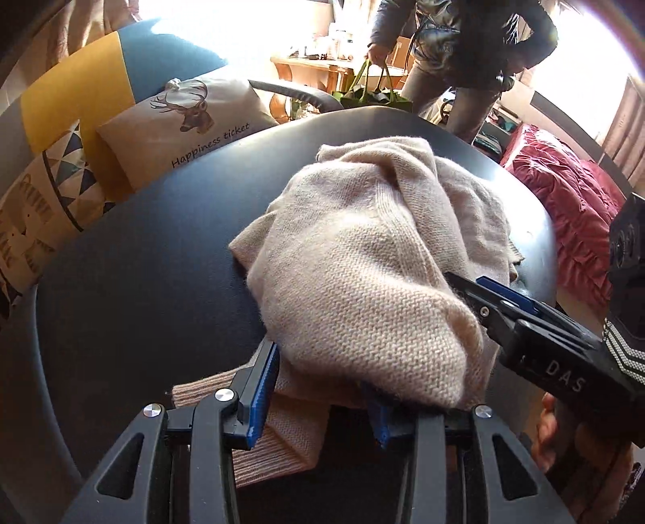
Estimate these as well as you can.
Operator: Determine whether the deer-print cushion at (190, 121) is positioned at a distance of less than 20 centimeters from the camera. Write 1 for yes and 0 for no.
Robot: 0
Operator: Camera distance of the ribbed sleeve cuff at (275, 439) (centimetres)? Digits only.
Robot: 14.2
Operator: Determine whether point (245, 376) is located at a distance greater than 21 centimeters from the camera. Write 1 for yes and 0 for no.
Robot: 0
Operator: how about the beige knitted sweater at (363, 274), is it farther than 6 centimeters from the camera
Write 1 for yes and 0 for no.
Robot: 1
Operator: The ribbed sleeve cuff at (275, 439) and the deer-print cushion at (190, 121): distance (centimetres)? Digits only.
Robot: 73.4
Operator: Estimate the distance from the camera to the black padded table at (133, 282). In centimetres, please. Digits only.
Robot: 21.7
